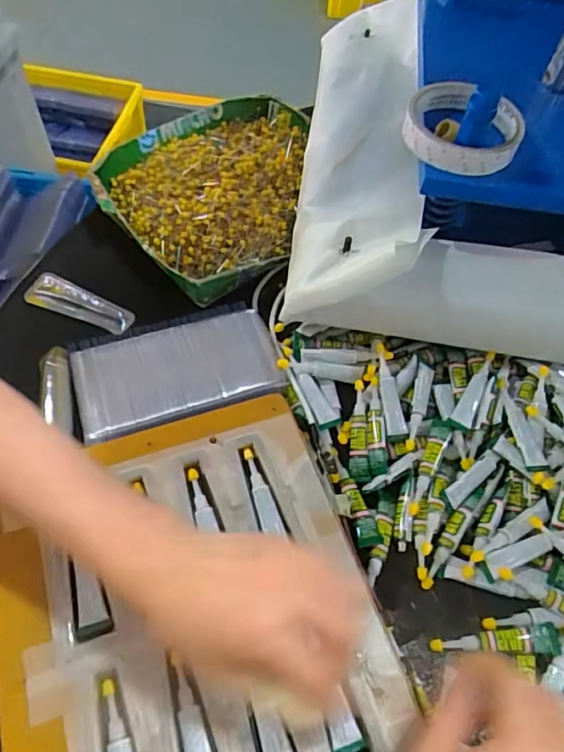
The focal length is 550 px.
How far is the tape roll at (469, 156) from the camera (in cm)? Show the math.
Opposite edges: (401, 128), (525, 128)
Real size ~ 9.7 cm
Apparent size = 525 - 401 = 124 px
Depth = focal length * real size / apparent size = 550 * 9.7 / 124 = 43.0 cm
